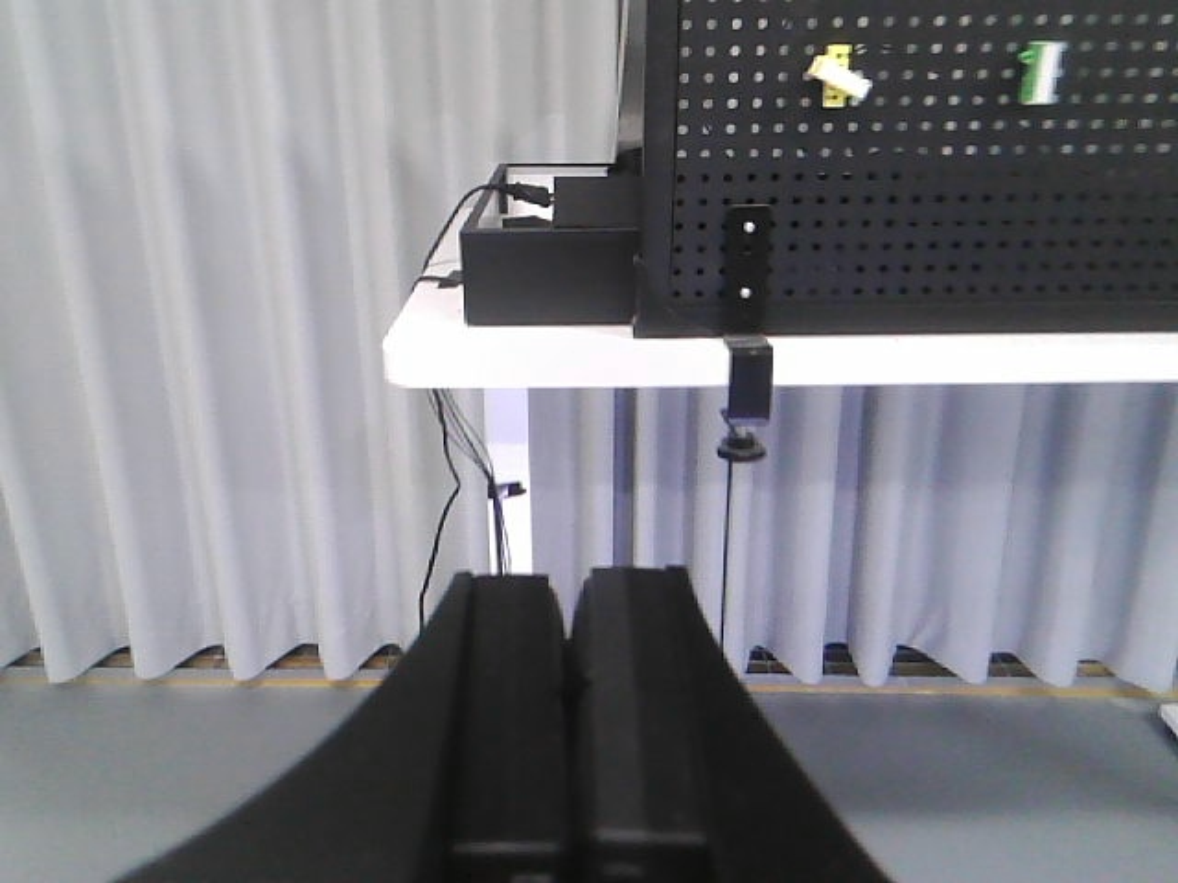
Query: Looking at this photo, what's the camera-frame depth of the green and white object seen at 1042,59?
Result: 0.573 m.
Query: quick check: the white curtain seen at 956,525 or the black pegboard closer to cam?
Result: The black pegboard.
